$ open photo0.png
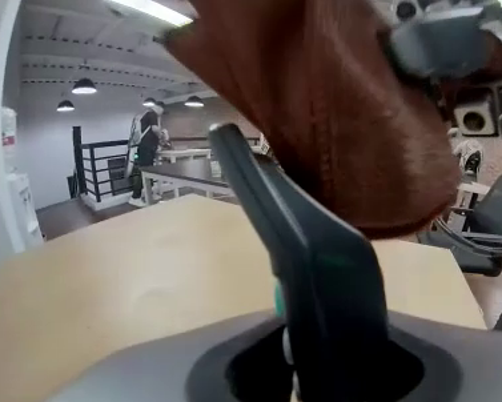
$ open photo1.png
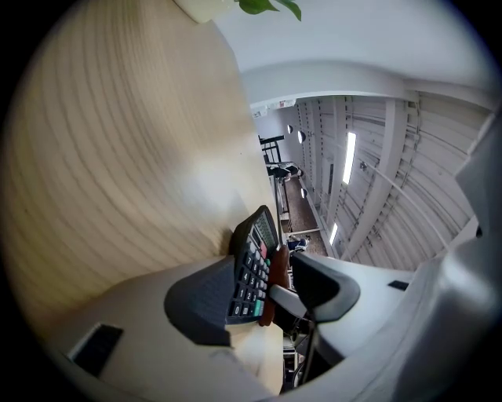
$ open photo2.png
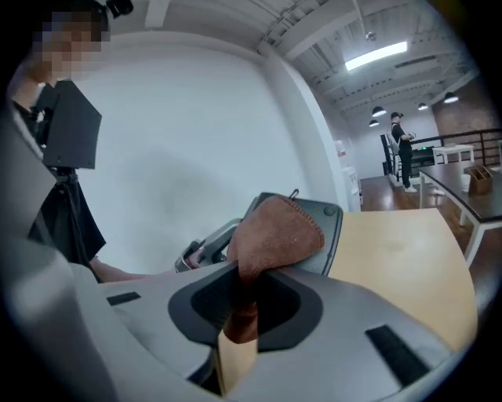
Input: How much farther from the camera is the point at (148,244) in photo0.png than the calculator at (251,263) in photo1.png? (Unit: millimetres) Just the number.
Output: 370
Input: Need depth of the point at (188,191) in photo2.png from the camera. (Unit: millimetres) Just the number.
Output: 556
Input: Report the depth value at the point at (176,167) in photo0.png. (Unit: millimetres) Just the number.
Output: 1593
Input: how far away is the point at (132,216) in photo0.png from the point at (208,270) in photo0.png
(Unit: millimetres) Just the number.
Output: 428
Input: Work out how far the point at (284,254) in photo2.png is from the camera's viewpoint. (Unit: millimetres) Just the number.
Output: 89
